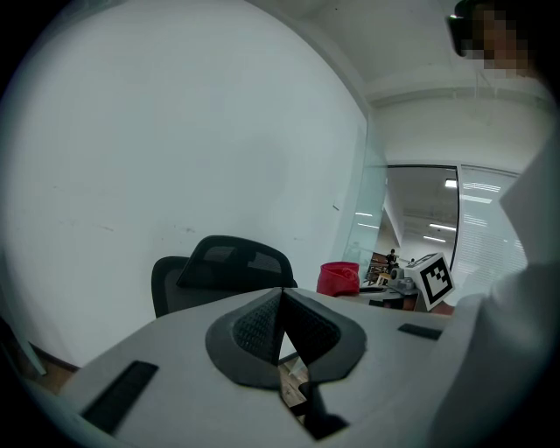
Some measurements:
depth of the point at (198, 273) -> 12.0 inches
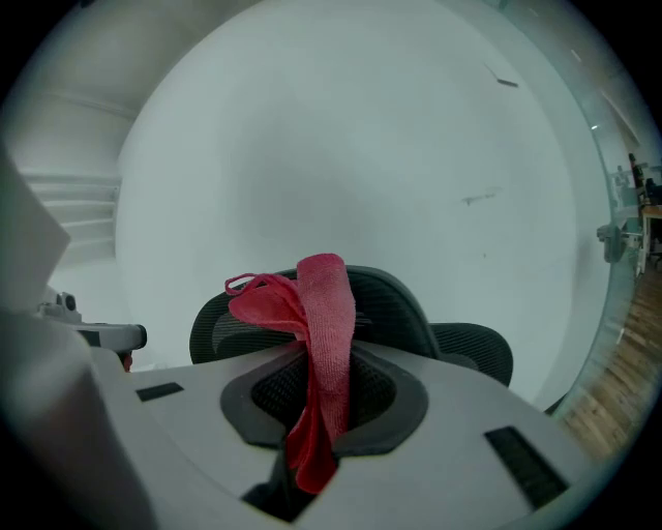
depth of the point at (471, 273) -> 8.6 inches
